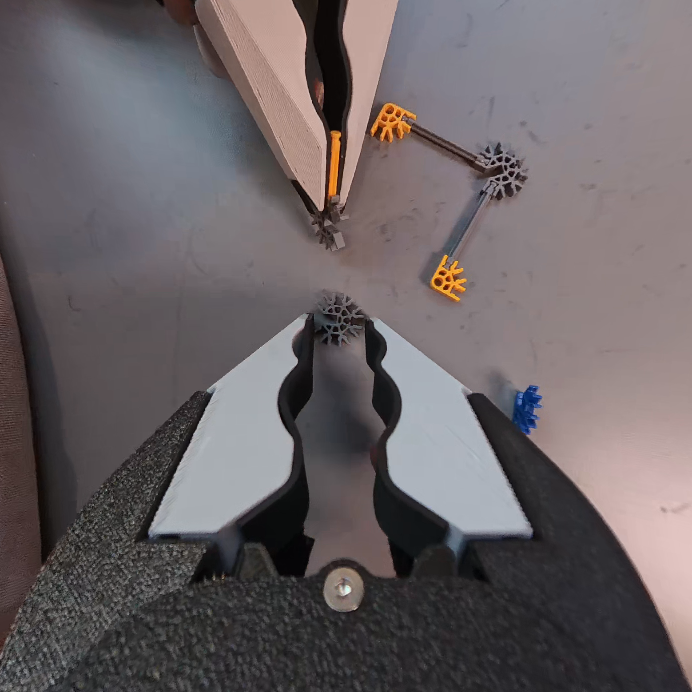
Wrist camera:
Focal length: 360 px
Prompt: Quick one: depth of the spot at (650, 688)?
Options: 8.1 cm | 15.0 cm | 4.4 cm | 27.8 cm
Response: 4.4 cm

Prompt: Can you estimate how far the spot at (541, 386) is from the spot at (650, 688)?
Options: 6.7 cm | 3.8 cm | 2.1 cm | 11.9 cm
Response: 11.9 cm

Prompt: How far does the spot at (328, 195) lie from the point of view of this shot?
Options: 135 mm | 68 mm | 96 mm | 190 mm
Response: 135 mm

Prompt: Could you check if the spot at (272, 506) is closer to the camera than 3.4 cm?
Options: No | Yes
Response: No

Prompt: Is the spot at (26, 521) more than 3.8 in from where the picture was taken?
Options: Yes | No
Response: Yes

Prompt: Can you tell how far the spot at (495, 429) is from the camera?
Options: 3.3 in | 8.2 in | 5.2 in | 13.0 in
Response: 3.3 in

